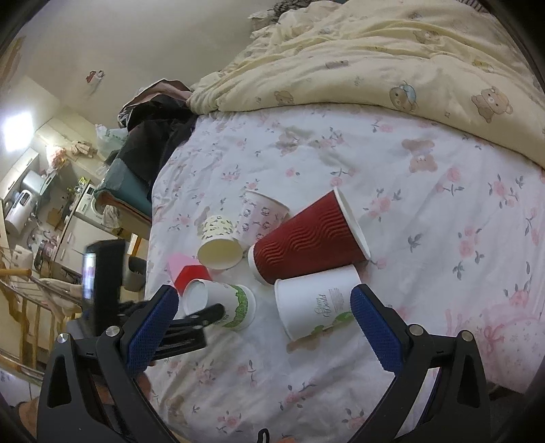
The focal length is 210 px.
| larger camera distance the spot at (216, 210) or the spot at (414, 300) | the spot at (216, 210) |
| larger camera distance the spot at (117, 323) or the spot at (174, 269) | the spot at (174, 269) |
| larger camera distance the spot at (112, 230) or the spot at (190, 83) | the spot at (190, 83) |
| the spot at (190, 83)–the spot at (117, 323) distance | 156.4 centimetres |
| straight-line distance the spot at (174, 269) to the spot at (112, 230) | 97.6 centimetres |
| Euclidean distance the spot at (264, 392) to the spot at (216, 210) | 35.0 centimetres |
